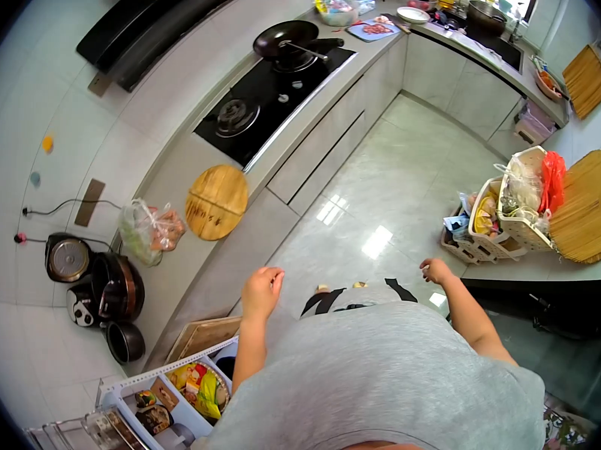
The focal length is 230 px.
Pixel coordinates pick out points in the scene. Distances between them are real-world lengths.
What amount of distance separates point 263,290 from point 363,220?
1.179m

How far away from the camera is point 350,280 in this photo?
141.7 cm

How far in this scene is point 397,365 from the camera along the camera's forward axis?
194 mm

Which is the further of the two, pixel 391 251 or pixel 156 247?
pixel 391 251

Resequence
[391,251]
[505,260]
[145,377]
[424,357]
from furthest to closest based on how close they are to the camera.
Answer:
[391,251], [505,260], [145,377], [424,357]

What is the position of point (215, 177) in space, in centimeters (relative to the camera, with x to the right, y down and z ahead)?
(-34.5, -19.1, 87.6)

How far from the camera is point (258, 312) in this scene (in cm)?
43.0

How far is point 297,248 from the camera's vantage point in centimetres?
161.3

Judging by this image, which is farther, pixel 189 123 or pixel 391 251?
pixel 391 251

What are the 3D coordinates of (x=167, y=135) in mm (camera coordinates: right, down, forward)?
(-671, -445, 951)

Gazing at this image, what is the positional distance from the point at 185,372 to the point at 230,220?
94.3 centimetres

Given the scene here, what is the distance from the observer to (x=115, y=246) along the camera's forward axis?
95.9cm

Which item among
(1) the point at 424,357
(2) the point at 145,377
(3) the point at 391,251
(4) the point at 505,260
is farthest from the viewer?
(3) the point at 391,251

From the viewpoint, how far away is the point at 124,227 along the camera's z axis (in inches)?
36.71

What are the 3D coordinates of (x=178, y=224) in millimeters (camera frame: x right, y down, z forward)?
(-510, -3, 869)

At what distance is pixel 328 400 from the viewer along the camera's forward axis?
17.8cm

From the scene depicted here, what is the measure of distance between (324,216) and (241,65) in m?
1.095

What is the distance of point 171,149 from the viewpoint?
1.000m

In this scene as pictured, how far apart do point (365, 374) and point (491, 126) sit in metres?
1.710

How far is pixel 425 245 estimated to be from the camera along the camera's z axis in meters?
1.368

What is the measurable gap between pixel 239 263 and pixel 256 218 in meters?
0.284

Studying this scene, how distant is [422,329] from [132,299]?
1065 mm

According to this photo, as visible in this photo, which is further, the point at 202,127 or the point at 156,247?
the point at 202,127
